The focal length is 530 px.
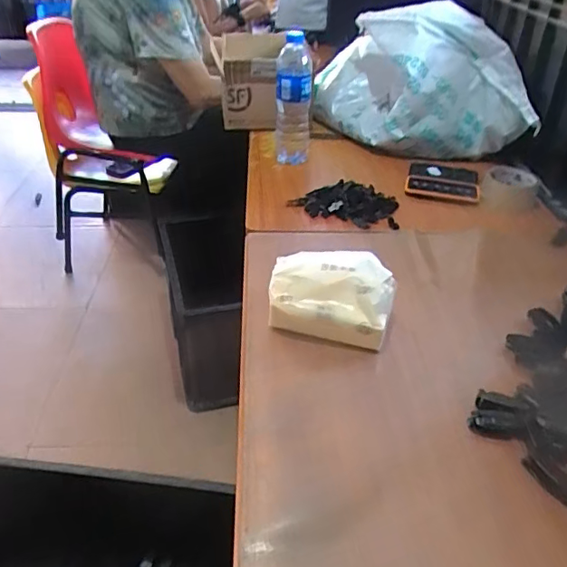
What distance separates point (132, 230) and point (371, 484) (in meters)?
1.72

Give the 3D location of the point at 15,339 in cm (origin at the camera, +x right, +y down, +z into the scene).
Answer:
(-81.8, 17.0, 162.1)

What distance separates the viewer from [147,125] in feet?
5.12

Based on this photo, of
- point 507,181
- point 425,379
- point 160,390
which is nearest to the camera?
point 425,379

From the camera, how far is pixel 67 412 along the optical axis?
1.49m

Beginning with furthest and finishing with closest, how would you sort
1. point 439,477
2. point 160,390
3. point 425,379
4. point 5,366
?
1. point 5,366
2. point 160,390
3. point 425,379
4. point 439,477

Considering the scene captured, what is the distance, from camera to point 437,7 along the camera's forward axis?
116.6 cm

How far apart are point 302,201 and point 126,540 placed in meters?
0.74

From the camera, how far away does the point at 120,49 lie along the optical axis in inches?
55.44

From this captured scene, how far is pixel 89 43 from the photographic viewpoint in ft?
4.57

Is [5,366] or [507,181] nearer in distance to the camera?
[507,181]

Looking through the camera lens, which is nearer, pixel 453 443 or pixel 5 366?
pixel 453 443

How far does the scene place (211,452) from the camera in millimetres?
1276

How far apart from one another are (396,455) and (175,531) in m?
0.71

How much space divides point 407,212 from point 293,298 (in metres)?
0.38

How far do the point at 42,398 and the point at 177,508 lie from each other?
2.293 feet

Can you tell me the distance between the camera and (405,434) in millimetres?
518

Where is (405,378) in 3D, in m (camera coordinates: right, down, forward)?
(0.134, 0.104, 0.584)

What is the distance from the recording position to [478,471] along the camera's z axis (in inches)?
19.17

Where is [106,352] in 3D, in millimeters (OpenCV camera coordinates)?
(-513, 201, 1535)

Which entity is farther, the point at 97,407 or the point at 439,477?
the point at 97,407

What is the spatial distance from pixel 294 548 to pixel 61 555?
0.82m

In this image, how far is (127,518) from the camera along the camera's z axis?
41.20 inches
